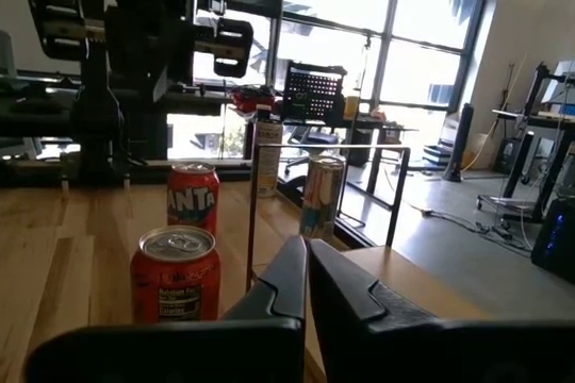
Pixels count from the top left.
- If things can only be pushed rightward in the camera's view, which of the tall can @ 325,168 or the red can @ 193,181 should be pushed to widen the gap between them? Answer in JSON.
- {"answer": "the tall can"}
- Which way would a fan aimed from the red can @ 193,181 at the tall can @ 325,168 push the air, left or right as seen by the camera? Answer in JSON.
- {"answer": "right"}
